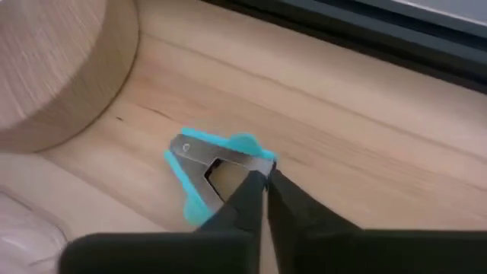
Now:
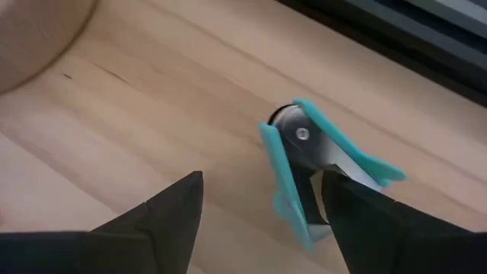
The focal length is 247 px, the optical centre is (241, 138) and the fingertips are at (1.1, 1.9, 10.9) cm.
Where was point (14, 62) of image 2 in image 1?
[80, 113]
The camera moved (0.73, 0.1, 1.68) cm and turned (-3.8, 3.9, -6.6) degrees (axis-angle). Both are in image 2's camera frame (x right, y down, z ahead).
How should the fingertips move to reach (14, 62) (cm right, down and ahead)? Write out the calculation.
Same point in image 1: (80, 113)
Lens distortion: small
Without the rotation = (80, 113) rotated by (3.8, -3.9, 6.6) degrees = (58, 74)
Disparity in x = 58 - 14 = 44 px
Pixels from centre = 58 - 241 = -183 px
Depth = (focal length * move right - pixels from centre * move ahead) / disparity = (247 * 0.73 - (-183) * 1.68) / 44 = (180.31 - (-307.44)) / 44 = 487.75 / 44 = 11.1 cm
Right of the camera = (x - centre x) * depth / focal length = (14 - 241) * 11.1 / 247 = -10.2 cm
Down from the camera = (y - centre y) * depth / focal length = (62 - 138) * 11.1 / 247 = -3.4 cm
From the fingertips = (right, down, depth) - fingertips = (-10.2, -3.4, 11.1) - (1.1, 1.9, 10.9) = (-11.3, -5.3, 0.2) cm
Between the fingers? no
